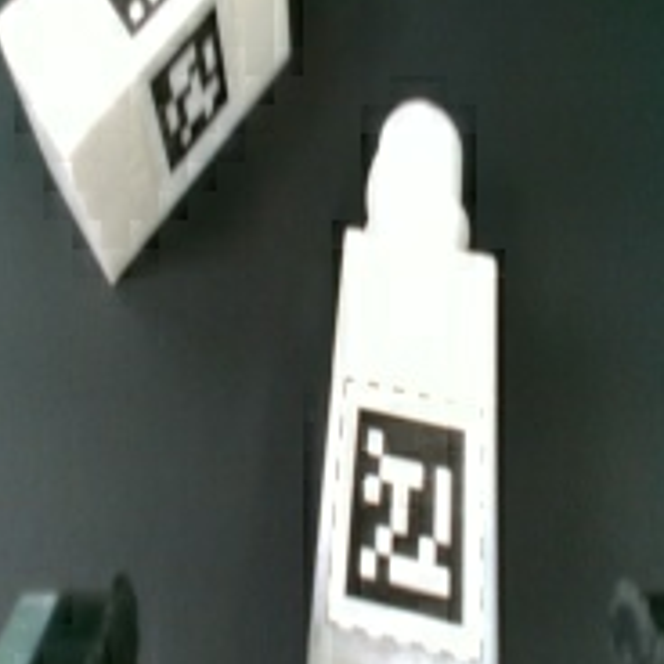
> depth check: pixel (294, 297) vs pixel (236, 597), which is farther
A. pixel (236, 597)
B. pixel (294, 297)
B. pixel (294, 297)
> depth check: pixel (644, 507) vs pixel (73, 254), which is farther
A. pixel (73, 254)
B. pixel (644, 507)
A. pixel (73, 254)
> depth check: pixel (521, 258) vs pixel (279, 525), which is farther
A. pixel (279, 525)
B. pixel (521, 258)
B. pixel (521, 258)
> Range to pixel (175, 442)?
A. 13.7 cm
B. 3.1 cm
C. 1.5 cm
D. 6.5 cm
A. 13.7 cm
